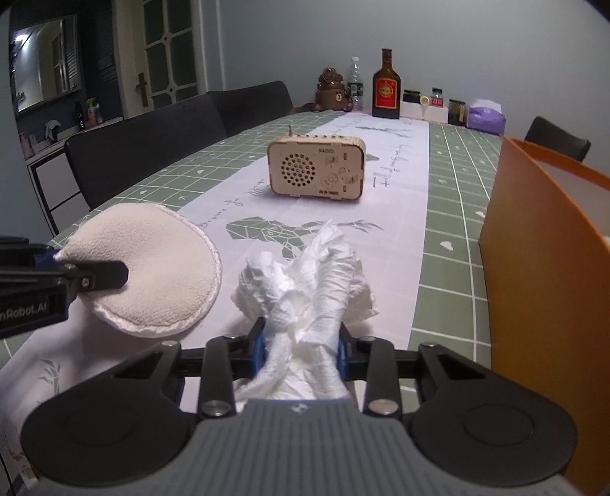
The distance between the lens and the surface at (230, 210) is 34 centimeters.
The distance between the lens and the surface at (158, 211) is 20 centimeters.
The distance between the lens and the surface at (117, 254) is 16 centimeters.
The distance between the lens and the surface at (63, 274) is 11 centimeters.
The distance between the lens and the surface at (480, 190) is 37 centimeters.
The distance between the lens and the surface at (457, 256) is 25 centimeters.
